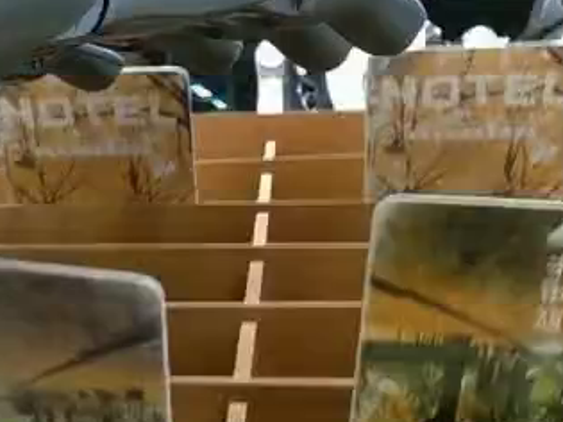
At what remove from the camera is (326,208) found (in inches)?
8.20

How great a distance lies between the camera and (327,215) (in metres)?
0.21

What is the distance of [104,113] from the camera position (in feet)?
0.68

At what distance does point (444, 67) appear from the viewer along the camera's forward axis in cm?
20.3

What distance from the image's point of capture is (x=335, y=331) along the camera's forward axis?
0.17 metres

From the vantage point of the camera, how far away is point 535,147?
20.8cm

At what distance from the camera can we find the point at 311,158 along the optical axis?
23.3 cm

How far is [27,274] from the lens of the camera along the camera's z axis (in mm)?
95

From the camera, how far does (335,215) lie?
0.683 ft
